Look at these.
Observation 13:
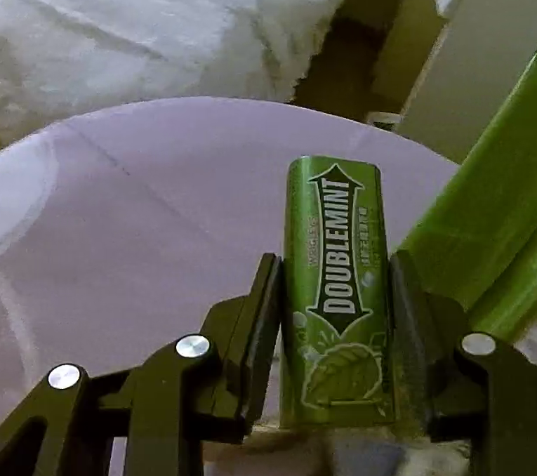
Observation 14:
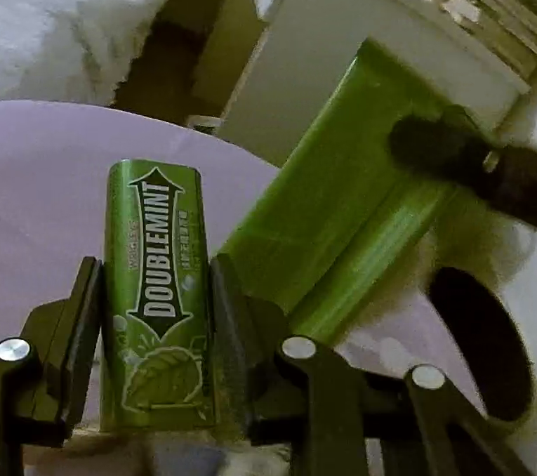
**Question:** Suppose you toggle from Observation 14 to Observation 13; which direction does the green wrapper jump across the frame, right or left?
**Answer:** right

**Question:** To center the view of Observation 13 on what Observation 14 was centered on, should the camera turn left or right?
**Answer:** right

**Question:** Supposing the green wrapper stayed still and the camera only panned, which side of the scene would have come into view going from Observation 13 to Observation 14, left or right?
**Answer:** right

